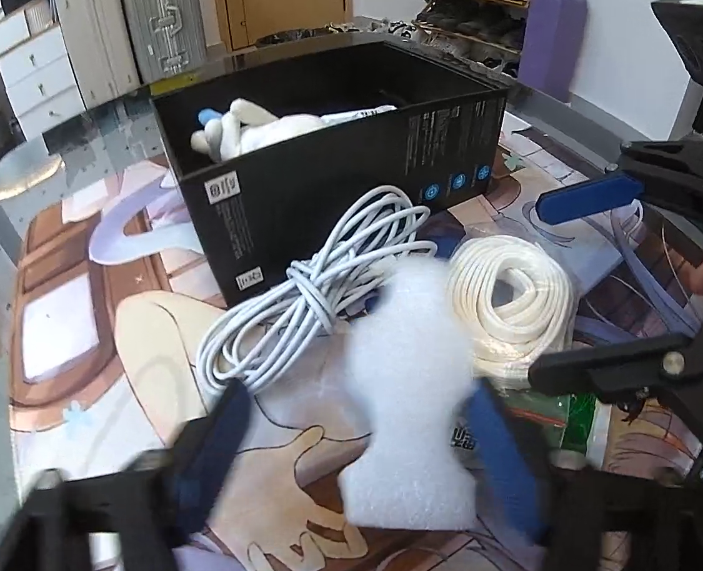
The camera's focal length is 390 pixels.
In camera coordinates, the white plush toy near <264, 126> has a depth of 18.0 cm.
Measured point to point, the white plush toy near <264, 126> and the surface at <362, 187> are 6.1 cm apart.
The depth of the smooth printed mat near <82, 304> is 18.3 cm.
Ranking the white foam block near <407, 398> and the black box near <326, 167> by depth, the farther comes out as the black box.
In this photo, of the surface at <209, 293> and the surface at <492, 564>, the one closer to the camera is the surface at <492, 564>.
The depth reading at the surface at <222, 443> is 8.8 cm.
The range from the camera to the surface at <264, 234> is 16.2 cm.
